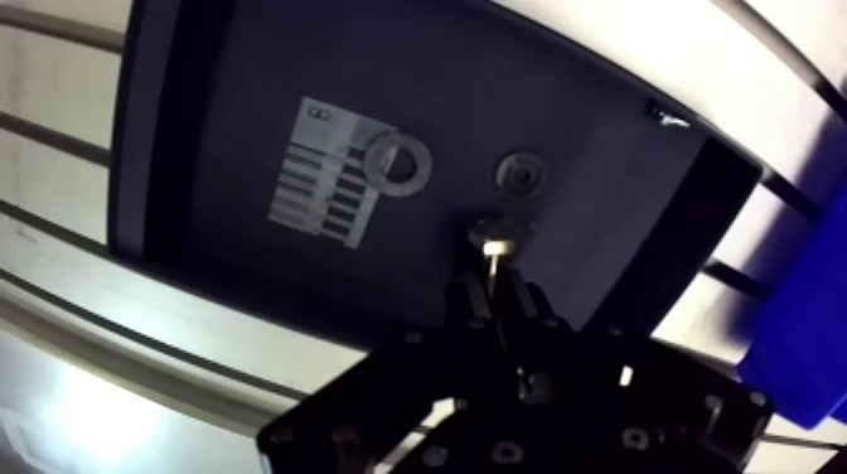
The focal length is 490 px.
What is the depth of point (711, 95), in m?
0.151
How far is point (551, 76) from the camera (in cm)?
14.8
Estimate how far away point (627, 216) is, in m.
0.172
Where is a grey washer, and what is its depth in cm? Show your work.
Location: (392, 140)
Edges: (363, 163), (431, 163)
Size in pixels = 431 - 363 = 68 px
Physical size ≈ 2.3 cm
Distance = focal length * physical size / size in pixels = 490 * 2.3 / 68 = 16.6 cm
